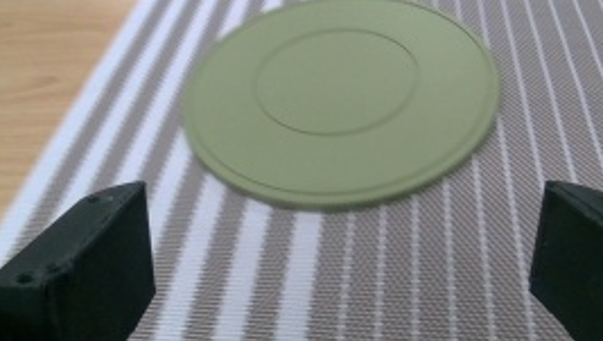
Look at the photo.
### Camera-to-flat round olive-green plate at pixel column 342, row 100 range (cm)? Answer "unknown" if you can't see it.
about 24.3 centimetres

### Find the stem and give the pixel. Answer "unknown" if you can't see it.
unknown

